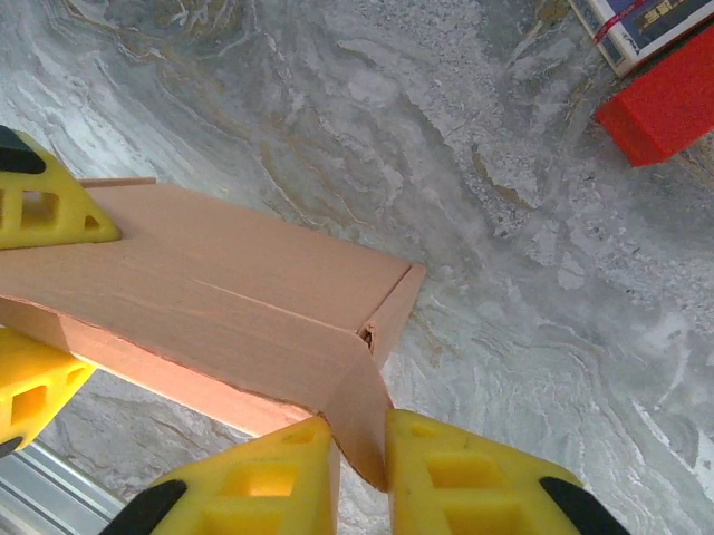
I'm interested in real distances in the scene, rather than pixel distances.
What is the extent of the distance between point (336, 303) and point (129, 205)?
0.333 feet

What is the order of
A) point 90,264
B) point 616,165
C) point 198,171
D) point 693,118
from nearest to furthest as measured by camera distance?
point 90,264 < point 693,118 < point 616,165 < point 198,171

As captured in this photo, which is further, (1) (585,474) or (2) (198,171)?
(2) (198,171)

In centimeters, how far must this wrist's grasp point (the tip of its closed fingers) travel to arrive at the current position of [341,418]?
1.0

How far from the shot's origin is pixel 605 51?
17.5cm

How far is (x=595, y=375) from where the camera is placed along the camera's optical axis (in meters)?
0.197

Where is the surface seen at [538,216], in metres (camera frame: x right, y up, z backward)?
(0.081, 0.023, -0.195)

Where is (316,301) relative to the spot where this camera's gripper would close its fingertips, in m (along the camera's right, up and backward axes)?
(-0.013, 0.026, -0.033)

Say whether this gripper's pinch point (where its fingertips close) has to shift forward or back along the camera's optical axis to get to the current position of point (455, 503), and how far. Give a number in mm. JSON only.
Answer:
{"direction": "back", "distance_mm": 35}

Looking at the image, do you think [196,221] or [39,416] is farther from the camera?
[196,221]

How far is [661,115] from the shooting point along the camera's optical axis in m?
0.153

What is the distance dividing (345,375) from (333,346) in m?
0.011

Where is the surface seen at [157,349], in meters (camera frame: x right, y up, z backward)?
(-0.040, -0.016, -0.087)

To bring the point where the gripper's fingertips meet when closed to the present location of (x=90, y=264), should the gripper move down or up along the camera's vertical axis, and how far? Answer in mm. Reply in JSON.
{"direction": "up", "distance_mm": 36}

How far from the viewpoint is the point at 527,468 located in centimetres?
6.6

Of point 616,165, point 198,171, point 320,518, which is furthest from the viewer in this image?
point 198,171

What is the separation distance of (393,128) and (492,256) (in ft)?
0.249

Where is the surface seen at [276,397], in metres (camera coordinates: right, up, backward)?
(-0.016, -0.025, -0.083)

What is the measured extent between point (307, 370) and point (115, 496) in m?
0.267

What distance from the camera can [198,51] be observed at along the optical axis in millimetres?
223

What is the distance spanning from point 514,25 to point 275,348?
0.175 metres

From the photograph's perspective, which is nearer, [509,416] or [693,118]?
[693,118]

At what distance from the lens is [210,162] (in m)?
0.230

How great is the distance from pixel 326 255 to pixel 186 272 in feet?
0.211

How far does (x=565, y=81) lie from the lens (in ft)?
0.606

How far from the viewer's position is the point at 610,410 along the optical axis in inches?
7.79

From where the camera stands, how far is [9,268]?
0.107m
